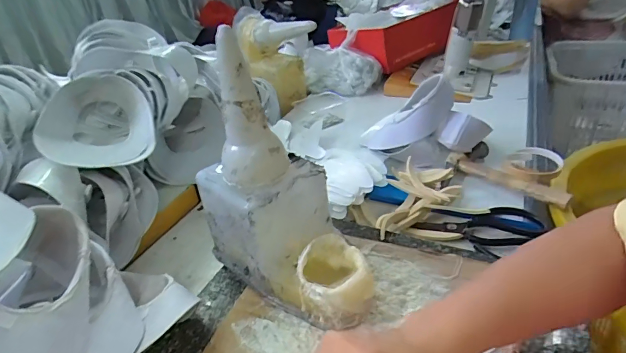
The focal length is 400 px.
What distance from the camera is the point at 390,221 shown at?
1.793 ft

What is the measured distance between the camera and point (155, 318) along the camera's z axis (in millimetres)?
369

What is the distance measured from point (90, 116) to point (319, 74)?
0.559 metres

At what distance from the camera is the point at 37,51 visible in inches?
81.67

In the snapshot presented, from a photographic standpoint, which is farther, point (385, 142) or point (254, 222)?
point (385, 142)

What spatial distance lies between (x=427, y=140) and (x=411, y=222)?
15.3cm

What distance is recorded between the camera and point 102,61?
604 millimetres

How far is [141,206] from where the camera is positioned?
552 millimetres

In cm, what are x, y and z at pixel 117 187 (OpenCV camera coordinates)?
(-25.2, 1.4, 51.5)

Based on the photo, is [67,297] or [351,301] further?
[351,301]

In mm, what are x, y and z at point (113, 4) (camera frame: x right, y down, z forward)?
(-1156, -993, 2317)

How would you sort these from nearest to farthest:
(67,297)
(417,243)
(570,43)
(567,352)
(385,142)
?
(67,297), (567,352), (417,243), (385,142), (570,43)

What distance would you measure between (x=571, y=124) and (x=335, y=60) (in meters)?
0.879

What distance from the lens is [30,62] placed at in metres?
2.063

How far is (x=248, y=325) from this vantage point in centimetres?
40.3

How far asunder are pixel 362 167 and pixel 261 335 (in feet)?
0.967

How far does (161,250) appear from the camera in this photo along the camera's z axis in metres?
0.556

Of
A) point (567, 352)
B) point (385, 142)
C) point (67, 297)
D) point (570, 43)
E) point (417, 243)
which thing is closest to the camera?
point (67, 297)

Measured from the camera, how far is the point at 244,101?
0.379 m

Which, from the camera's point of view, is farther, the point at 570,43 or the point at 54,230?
the point at 570,43

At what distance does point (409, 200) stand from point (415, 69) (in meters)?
0.541

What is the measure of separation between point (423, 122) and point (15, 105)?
0.554 meters

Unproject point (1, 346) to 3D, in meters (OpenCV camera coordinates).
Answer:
(-0.198, 0.108, 0.255)
